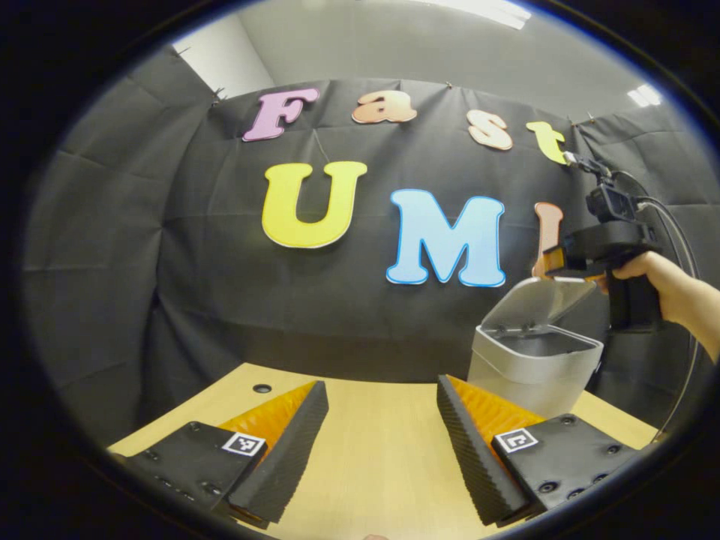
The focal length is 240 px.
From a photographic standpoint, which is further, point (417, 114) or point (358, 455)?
point (417, 114)

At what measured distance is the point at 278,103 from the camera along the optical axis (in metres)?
0.593

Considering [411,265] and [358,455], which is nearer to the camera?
[358,455]

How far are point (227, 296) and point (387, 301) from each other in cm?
43.4

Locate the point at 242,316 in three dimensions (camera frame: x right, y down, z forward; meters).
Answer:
(-0.322, 0.139, 0.588)

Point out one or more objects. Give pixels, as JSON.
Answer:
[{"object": "pale wooden desktop", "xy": [379, 457]}, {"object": "grey plastic bin", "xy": [534, 367]}]

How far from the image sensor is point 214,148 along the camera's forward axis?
60.6 cm

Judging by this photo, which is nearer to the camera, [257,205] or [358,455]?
[358,455]

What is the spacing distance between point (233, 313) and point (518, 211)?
0.825 m

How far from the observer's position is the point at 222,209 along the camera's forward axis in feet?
1.949

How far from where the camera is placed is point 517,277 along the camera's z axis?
504 millimetres

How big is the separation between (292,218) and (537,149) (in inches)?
30.63

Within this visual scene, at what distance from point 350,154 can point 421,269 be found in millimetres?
377

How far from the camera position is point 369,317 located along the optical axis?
55.9 centimetres

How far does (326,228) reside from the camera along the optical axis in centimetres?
55.4

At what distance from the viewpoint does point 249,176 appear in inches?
23.60

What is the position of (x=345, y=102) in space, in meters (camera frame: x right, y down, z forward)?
(-0.059, -0.584, 0.567)

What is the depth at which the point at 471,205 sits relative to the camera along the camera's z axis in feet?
1.676
